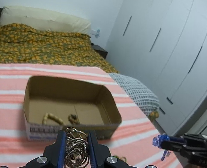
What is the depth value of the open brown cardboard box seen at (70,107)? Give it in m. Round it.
Close to 0.5 m.

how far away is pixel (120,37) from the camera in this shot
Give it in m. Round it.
2.8 m, roughly.

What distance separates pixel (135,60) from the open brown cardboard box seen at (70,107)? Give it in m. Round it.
2.2 m or so.

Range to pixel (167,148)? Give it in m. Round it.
I'd say 0.2 m.

